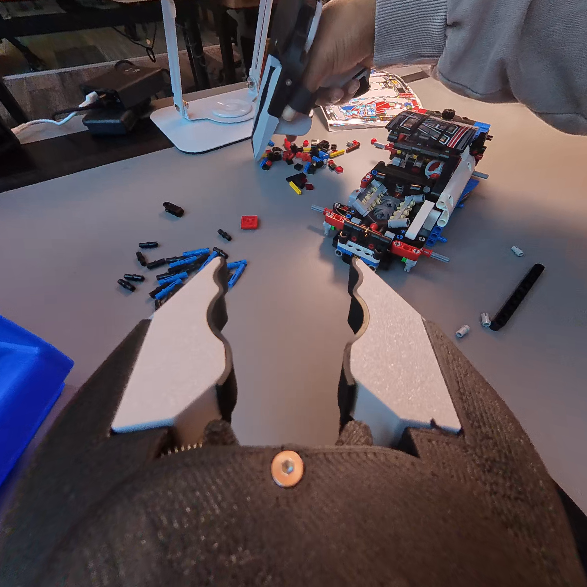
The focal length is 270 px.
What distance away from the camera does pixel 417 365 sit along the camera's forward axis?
0.077 meters

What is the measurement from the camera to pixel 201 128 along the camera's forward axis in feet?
1.272

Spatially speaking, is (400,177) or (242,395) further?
(400,177)

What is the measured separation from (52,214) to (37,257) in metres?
0.064

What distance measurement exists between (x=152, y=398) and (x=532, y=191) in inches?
16.48

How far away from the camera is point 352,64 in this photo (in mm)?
261

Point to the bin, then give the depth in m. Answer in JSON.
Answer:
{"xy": [3, 380], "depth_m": 0.131}

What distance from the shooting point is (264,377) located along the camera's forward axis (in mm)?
186

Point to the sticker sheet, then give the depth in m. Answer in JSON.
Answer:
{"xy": [367, 106], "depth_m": 0.414}

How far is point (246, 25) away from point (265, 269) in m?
2.195

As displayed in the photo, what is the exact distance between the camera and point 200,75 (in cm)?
167.6

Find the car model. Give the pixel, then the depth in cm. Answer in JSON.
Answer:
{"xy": [409, 200], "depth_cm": 24.1}

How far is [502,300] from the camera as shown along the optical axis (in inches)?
8.83

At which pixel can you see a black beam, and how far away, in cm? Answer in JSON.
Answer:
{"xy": [518, 297], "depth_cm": 21.7}

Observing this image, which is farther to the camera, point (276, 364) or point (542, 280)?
point (542, 280)

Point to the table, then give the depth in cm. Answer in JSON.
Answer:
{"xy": [72, 234], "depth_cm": 26.2}

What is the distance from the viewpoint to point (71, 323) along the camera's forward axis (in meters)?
0.206

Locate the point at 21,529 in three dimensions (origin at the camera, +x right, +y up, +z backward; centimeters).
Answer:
(-4.6, -4.0, -4.6)

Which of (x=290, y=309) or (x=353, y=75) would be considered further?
(x=353, y=75)

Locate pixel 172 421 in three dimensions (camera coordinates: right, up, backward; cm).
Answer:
(-2.8, -2.9, -6.2)

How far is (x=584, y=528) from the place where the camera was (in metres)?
0.130

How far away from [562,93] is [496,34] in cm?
7.7

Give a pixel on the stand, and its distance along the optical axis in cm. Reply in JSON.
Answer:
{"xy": [204, 124], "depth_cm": 39.6}
